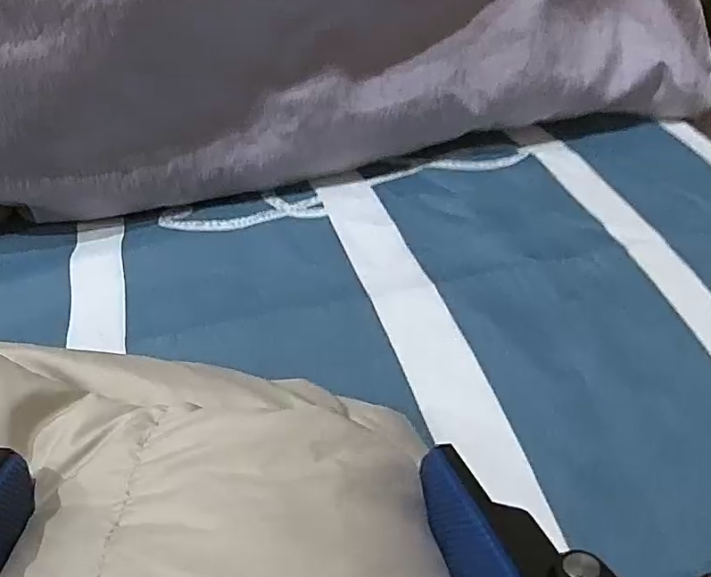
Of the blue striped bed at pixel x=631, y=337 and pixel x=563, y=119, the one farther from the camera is pixel x=563, y=119.
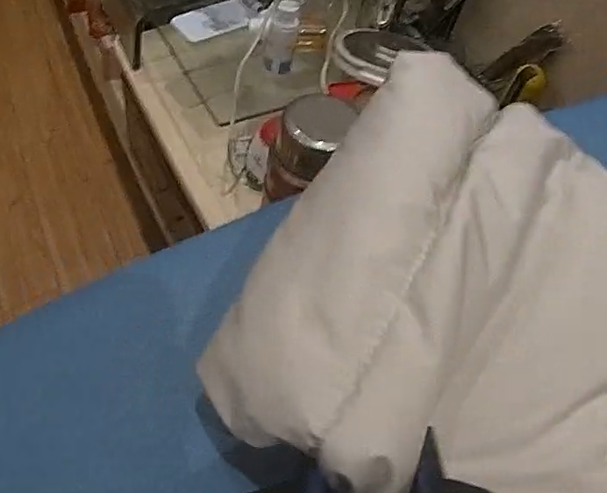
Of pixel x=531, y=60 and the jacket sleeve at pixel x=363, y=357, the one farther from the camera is pixel x=531, y=60.
